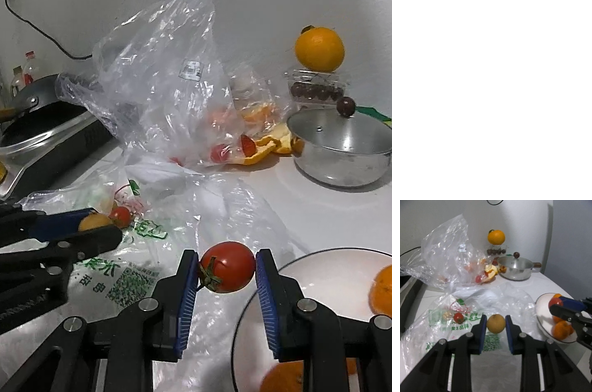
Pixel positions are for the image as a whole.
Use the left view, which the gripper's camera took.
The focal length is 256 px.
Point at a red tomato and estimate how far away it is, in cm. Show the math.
Position in the image: (227, 268)
Endpoints: (226, 241), (226, 293)
Size in pixels = 293 − 241 = 52 px
Physical size ≈ 2.4 cm
Depth = focal length × physical size ÷ size in pixels = 256 × 2.4 ÷ 52 = 11.8 cm
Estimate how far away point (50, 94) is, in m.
0.438
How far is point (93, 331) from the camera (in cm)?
6.4
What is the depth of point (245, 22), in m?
0.491
